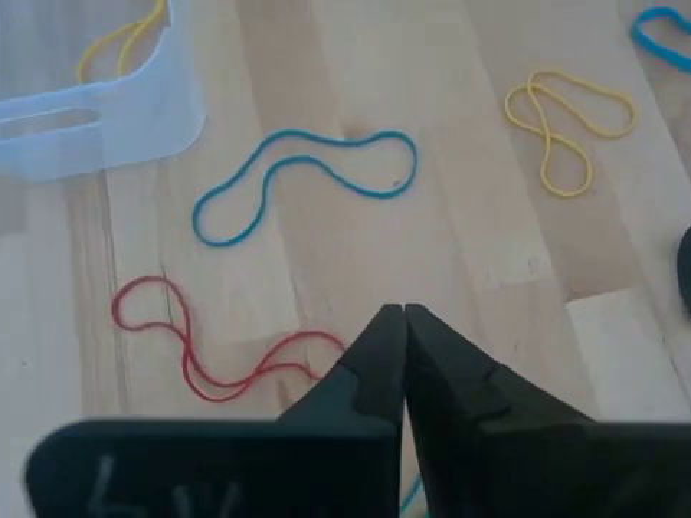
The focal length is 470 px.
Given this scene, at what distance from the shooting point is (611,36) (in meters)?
0.286

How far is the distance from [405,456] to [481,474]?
7.28 inches

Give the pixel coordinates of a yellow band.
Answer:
(125,51)

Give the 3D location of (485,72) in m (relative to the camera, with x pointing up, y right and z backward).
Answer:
(0.113, 0.085, -0.281)

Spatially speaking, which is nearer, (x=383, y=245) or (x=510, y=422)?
(x=510, y=422)

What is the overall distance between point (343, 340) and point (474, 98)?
6.36 inches

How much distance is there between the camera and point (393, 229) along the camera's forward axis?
0.259 metres

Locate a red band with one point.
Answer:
(187, 347)

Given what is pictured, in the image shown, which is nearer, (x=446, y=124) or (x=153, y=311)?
(x=153, y=311)

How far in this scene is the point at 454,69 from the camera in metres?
0.282

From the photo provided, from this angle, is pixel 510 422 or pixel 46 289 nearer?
pixel 510 422

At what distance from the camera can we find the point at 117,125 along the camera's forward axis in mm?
228

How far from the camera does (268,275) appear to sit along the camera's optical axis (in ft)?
0.832

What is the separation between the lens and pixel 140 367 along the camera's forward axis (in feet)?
0.797

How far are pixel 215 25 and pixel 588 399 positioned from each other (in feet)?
0.997

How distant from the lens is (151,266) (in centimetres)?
25.6

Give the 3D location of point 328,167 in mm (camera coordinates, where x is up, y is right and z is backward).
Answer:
(52, -9, -267)

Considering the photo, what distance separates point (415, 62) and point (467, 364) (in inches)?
9.82

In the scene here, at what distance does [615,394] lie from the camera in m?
0.236
